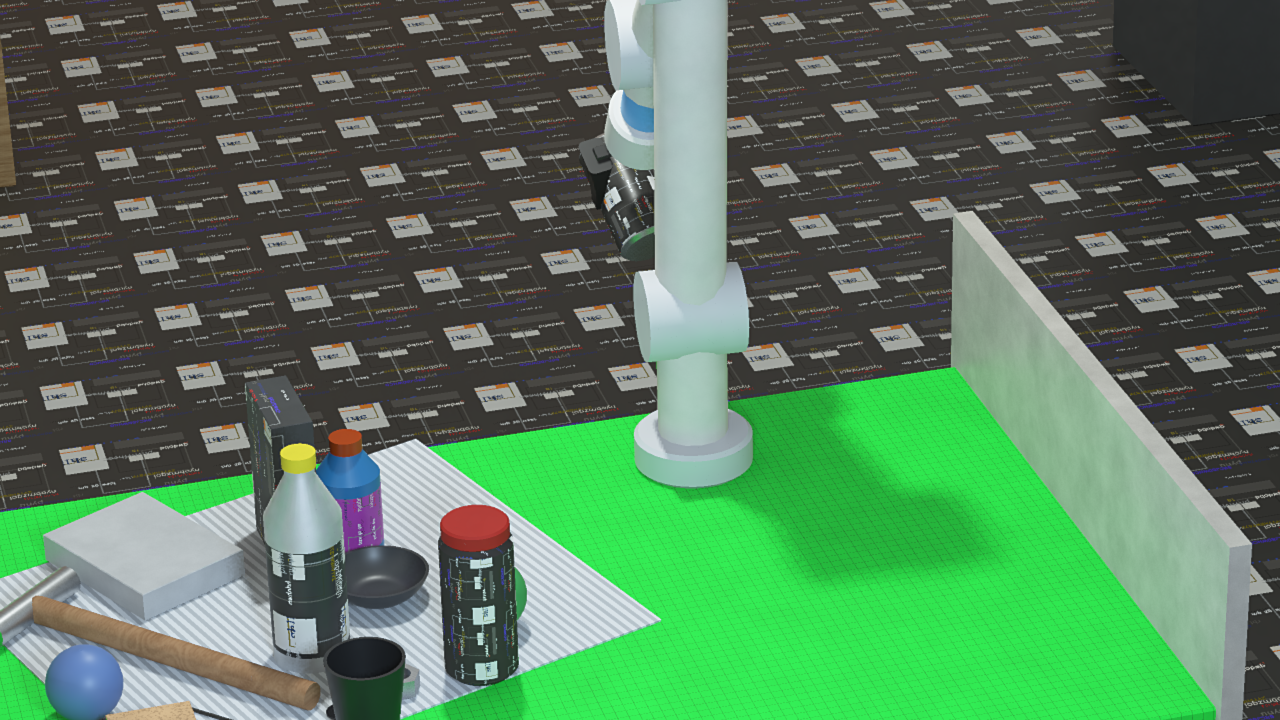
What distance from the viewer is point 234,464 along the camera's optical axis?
5202 millimetres

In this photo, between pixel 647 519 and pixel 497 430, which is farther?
pixel 497 430

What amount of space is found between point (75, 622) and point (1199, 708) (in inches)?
38.82

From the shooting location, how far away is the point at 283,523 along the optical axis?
3.35m

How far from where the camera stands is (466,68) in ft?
20.90

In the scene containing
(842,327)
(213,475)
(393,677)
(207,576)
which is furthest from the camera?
(842,327)

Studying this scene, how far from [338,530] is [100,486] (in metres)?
1.84

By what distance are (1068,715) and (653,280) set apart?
1.962 feet

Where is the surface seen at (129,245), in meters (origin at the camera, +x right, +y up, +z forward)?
(-0.757, 0.170, 5.808)

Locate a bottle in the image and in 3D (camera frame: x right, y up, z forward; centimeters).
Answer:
(305, 565), at (-28.7, -17.7, 336.6)

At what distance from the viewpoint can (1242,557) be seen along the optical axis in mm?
3260

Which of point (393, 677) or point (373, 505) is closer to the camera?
point (393, 677)

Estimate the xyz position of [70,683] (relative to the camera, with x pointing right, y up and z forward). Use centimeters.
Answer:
(-48.2, -27.4, 331.5)

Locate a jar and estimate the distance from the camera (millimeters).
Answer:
[478, 595], 3342 millimeters

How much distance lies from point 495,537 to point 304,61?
10.430 ft

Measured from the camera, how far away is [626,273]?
5.68 meters

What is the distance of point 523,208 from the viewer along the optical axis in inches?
231.87

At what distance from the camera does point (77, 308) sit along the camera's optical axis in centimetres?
562.6

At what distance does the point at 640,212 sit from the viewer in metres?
3.91
